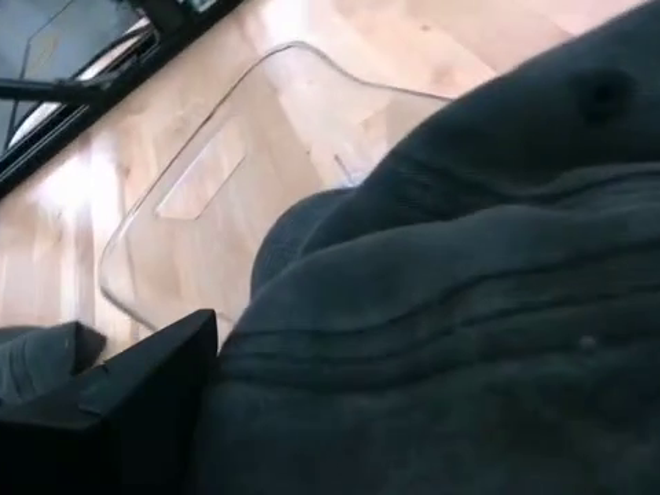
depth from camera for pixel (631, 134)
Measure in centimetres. 12.1 cm
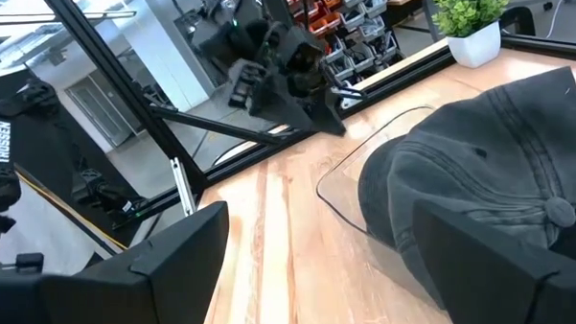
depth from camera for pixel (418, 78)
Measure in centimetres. 68.3 cm
